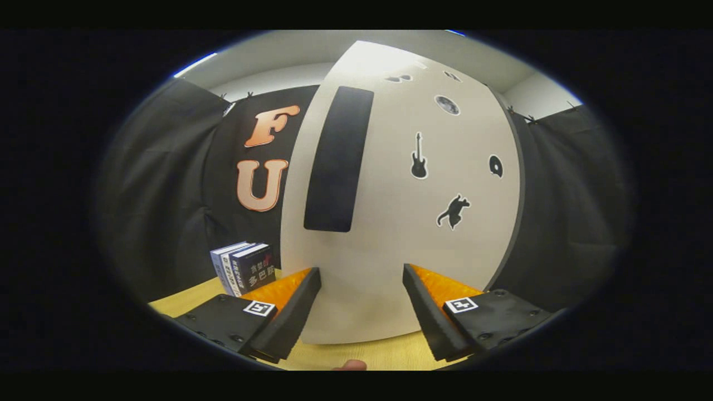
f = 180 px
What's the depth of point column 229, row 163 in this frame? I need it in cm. 83.3cm.
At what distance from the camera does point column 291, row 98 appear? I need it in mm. 810mm.
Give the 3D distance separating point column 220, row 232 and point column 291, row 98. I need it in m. 0.982m.
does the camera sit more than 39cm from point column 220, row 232 Yes.
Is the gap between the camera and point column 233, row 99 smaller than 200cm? Yes.
